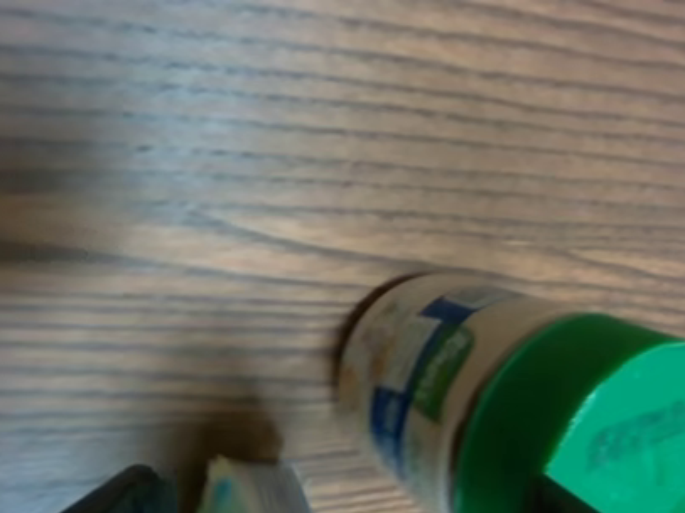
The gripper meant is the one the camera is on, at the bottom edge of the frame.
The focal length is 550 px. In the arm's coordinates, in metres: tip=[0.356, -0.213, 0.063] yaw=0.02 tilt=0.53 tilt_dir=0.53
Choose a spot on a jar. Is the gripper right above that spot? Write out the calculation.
Jar: pixel (505, 387)
Spot straight below the gripper: (225, 377)
Offset right in the image ≈ 0.040 m
Offset up in the image ≈ 0.013 m
Image right, in the arm's axes = (cos(yaw), sin(yaw)) = (cos(0.02), sin(0.02)) = (1.000, 0.020)
Image up, in the arm's axes = (-sin(yaw), cos(yaw)) = (-0.020, 1.000)
Move = offset right × image right + offset up × image up = 0.040 × (1.000, 0.020) + 0.013 × (-0.020, 1.000) = (0.040, 0.014) m
Target = tip + move = (0.356, -0.213) + (0.040, 0.014) = (0.396, -0.199) m
Distance to move = √(0.040² + 0.014²) = 0.042 m
Lined up (within 0.02 m)? 0.042 ≥ 0.02, so no
